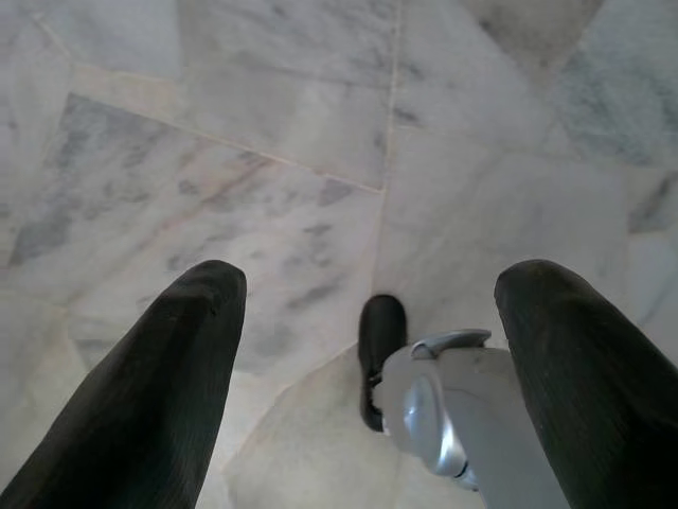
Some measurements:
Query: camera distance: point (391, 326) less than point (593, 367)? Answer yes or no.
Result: no
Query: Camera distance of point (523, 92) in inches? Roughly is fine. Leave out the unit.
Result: 26
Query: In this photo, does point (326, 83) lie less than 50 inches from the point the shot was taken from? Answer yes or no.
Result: yes
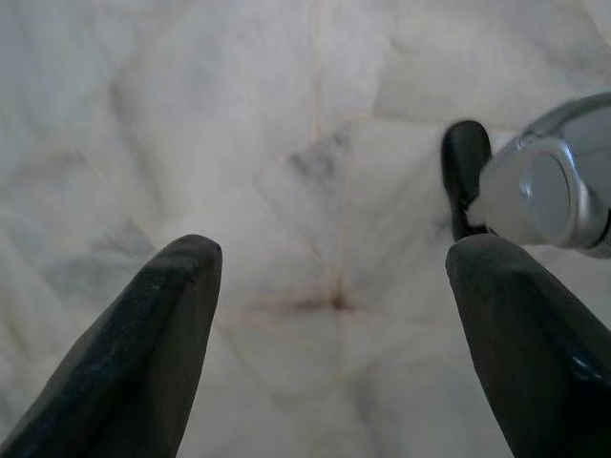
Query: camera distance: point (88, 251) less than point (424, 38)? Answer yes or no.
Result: no
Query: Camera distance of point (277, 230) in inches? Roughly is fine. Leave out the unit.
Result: 26
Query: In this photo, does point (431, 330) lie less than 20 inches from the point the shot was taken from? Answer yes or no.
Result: no
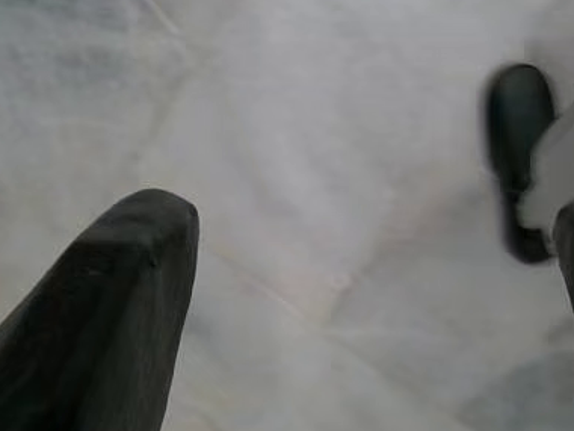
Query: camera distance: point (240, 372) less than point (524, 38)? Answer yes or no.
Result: no
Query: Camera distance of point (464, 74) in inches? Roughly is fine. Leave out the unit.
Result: 22
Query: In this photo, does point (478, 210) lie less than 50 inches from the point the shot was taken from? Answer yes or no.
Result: yes
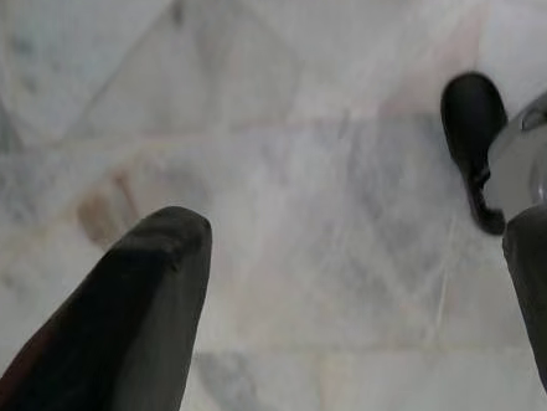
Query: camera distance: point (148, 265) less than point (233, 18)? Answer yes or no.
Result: yes
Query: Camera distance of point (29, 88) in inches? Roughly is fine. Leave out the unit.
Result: 27
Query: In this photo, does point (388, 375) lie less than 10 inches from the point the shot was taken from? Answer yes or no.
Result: no
